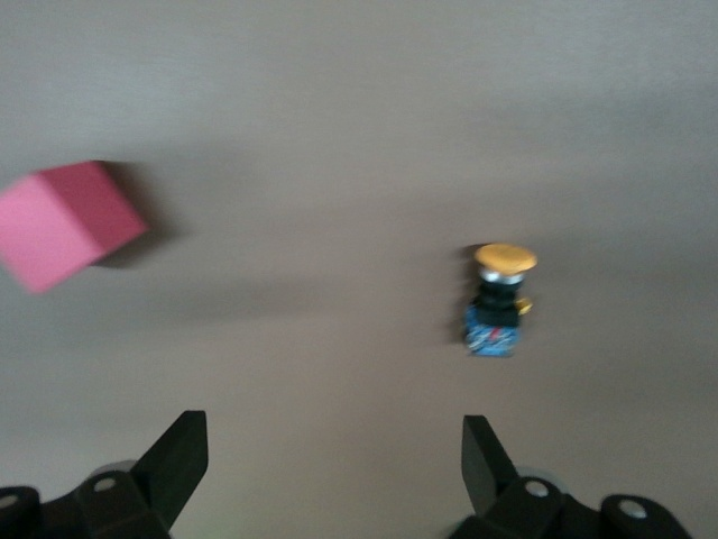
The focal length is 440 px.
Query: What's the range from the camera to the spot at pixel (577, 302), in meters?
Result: 0.334 meters
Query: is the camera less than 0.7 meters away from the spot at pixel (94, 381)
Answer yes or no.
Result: Yes
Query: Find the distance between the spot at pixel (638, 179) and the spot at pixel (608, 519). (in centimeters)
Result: 27.3 centimeters
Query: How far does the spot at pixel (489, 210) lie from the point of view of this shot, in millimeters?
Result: 310 millimeters
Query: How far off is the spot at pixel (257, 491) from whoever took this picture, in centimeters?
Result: 41.5 centimeters
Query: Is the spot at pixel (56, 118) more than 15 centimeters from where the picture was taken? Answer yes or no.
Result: Yes
